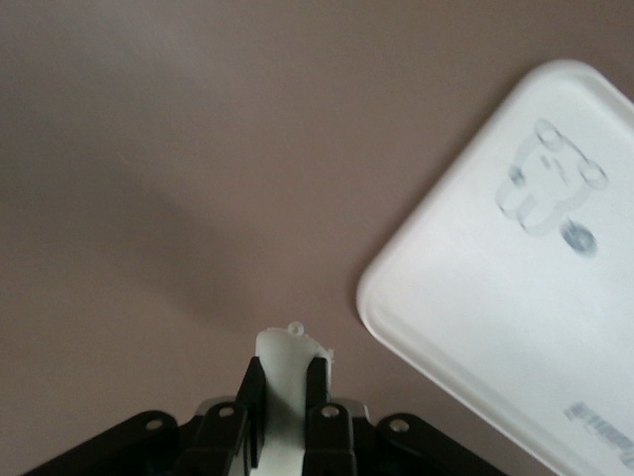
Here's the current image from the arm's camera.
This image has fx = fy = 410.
Input: Depth reading at the bun at [285, 354]? A rough figure will do.
Output: Around 154mm.
Input: So how far away from us is pixel [588, 363] in this picture? A rough figure will do.
Output: About 304mm.
Input: Tell me the distance from the viewpoint to pixel [172, 91]. A rough figure will do.
Output: The camera is 266mm from pixel [172, 91].
Input: Depth of pixel [483, 379] from the viewer? A rough figure will do.
Output: I'd estimate 303mm.
Input: distance from camera to pixel [526, 313]? A rough figure will do.
Output: Pixel [526, 313] sits about 297mm away.
Input: I'd like the distance from the camera to pixel [394, 53]. A rough figure will do.
Output: It's 268mm away.
Input: Calculate the distance from the bun at [285, 354] to pixel [382, 395]. A rough figure will do.
Output: Just about 178mm.
Input: Quick check: how far is pixel [394, 53] from pixel [588, 363]? A rough figure will do.
Output: My estimate is 266mm.
